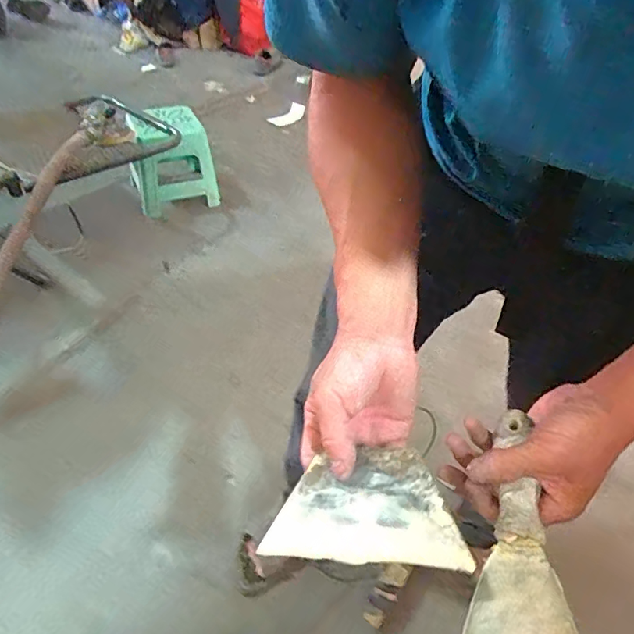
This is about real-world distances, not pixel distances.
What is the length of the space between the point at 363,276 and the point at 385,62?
0.577 feet

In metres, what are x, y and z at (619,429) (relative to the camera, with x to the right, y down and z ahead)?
(0.211, 0.078, 0.337)

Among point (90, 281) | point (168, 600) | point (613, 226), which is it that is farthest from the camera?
point (90, 281)

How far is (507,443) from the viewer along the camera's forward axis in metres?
0.374

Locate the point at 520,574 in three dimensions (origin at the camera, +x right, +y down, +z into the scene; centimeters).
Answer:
(13.2, 16.7, 31.4)

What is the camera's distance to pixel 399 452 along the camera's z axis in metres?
0.364

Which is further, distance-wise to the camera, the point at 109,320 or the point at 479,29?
the point at 109,320

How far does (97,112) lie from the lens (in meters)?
1.389

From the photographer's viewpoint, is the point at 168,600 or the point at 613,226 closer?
the point at 613,226

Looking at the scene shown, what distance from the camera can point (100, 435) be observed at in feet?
3.679

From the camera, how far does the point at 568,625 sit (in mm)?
288

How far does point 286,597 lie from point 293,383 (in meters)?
0.477

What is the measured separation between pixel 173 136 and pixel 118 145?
20.9cm

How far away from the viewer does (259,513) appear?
3.025 feet

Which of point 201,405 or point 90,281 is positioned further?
point 90,281

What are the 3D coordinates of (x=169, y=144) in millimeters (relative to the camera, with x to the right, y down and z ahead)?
(-458, -533, 1492)

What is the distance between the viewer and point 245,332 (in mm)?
1359

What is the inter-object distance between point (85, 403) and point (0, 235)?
2.906 ft

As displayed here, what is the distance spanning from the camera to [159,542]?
0.902 meters

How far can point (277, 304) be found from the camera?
1.431m

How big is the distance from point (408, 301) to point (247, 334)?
101.0 centimetres

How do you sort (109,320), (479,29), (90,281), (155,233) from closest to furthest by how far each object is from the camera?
(479,29) → (109,320) → (90,281) → (155,233)

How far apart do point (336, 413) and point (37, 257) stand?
42.79 inches
